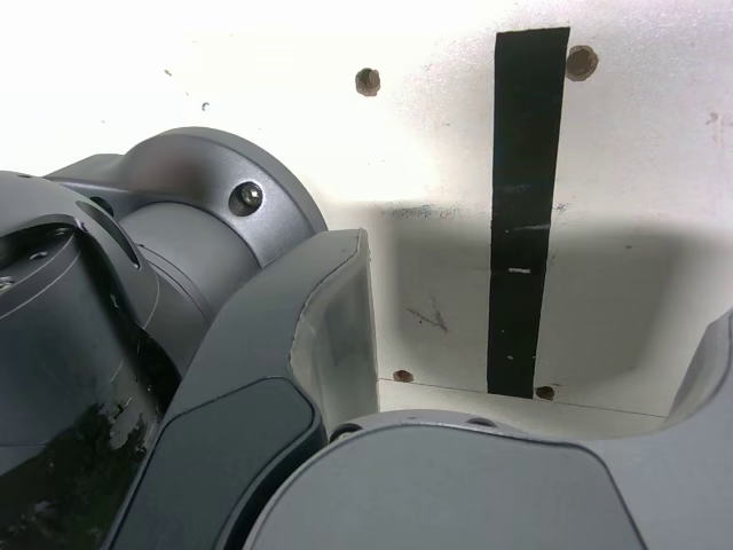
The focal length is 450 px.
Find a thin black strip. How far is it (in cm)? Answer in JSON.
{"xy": [526, 218], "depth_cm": 15.7}
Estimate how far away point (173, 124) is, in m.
0.177
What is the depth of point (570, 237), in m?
0.157
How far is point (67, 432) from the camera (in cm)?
10.5
